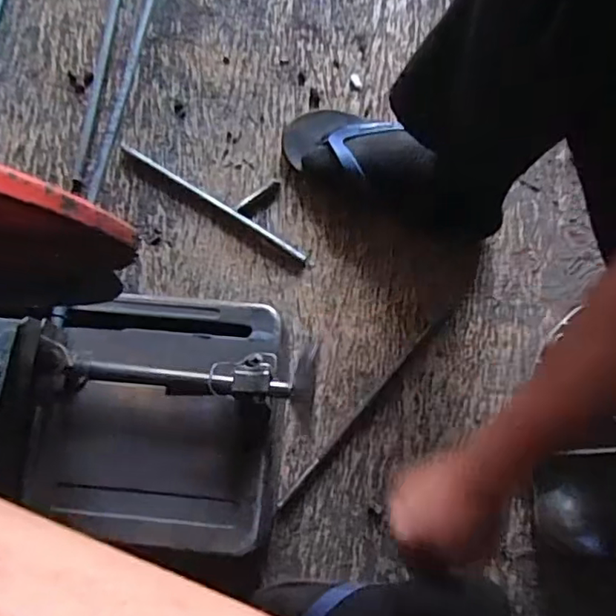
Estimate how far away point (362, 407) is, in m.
0.646
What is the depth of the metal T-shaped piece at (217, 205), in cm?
70.8
